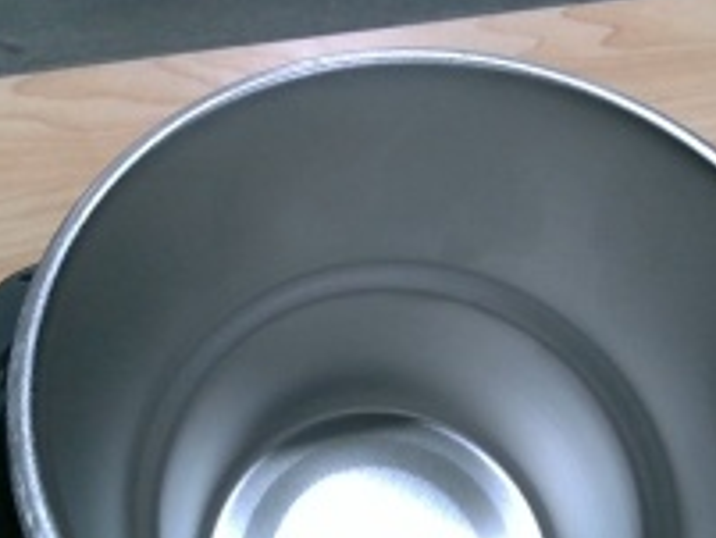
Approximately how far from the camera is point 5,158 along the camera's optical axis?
280 millimetres

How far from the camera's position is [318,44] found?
32.1cm

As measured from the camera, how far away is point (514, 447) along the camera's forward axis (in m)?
0.120

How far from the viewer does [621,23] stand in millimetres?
339

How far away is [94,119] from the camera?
293 millimetres

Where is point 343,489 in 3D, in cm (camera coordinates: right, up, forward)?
(-0.2, -3.5, 12.3)

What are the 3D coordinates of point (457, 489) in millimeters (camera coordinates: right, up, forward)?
(16, -35, 124)

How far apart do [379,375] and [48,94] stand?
0.231 m

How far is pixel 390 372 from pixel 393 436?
1.2 cm

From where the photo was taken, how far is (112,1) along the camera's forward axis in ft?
4.081

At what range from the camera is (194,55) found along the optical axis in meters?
0.313

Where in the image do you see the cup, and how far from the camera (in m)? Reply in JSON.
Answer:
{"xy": [454, 390], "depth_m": 0.122}

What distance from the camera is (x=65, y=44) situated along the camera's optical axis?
119.2 cm
